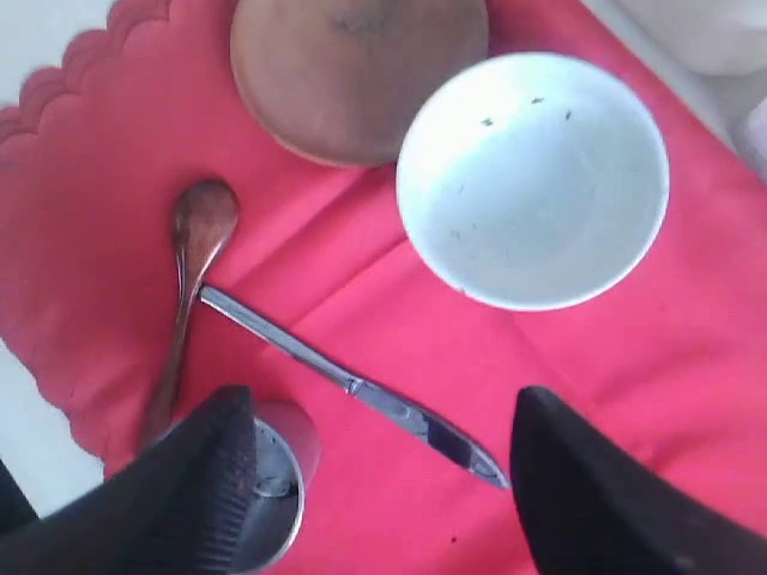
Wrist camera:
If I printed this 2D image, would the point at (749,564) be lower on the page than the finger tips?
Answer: Yes
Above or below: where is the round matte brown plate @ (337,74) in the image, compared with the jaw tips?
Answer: Above
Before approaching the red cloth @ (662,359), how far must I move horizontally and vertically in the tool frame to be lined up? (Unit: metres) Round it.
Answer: Right 0.15 metres / down 0.09 metres
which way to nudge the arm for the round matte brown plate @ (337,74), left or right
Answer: Left
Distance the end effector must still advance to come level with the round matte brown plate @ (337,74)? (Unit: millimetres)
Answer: 267 millimetres
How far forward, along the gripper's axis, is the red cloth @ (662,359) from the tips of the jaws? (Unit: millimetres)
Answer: 179 millimetres
